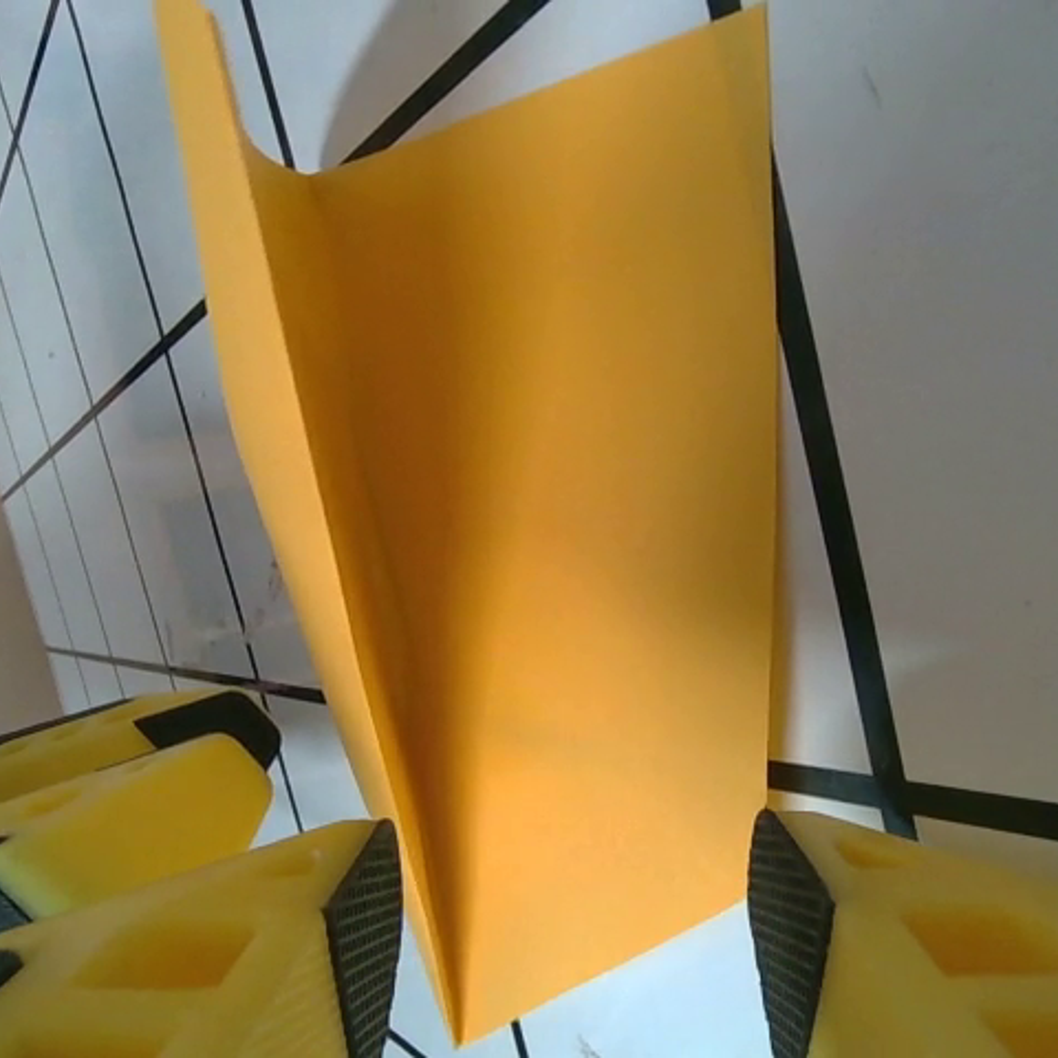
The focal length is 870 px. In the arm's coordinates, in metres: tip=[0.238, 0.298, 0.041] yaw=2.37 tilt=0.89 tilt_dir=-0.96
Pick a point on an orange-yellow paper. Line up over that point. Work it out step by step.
Orange-yellow paper: at (497, 336)
Where the gripper would land: (741, 765)
Offset right in the picture ≈ -0.045 m
Offset up in the picture ≈ 0.050 m
Picture right, in the arm's axes = (cos(yaw), sin(yaw)) = (cos(2.37), sin(2.37)) = (-0.717, 0.697)
Picture up, in the arm's axes = (-sin(yaw), cos(yaw)) = (-0.697, -0.717)
Move = offset right × picture right + offset up × picture up = -0.045 × (-0.717, 0.697) + 0.050 × (-0.697, -0.717) = (-0.003, -0.067) m
Goal = tip + move = (0.238, 0.298) + (-0.003, -0.067) = (0.235, 0.231) m
Length of the move = √((-0.003)² + (-0.067)²) = 0.067 m
Lined up to begin with (within 0.02 m)? 0.067 ≥ 0.02, so no
